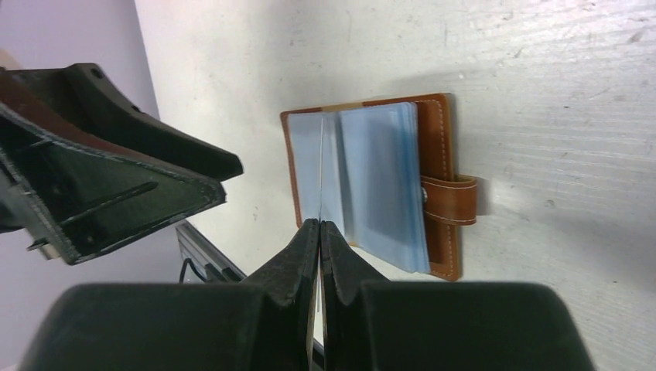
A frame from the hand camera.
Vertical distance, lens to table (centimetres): 15.5
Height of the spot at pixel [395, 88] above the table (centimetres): 0.0
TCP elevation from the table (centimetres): 7.6
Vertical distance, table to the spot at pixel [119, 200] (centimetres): 14.0
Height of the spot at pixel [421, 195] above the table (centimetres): 1.5
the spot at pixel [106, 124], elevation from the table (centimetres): 13.2
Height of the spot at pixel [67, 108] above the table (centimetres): 14.9
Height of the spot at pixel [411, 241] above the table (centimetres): 1.9
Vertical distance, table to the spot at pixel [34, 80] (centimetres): 16.0
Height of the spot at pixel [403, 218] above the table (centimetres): 1.8
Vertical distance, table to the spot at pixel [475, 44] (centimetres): 0.0
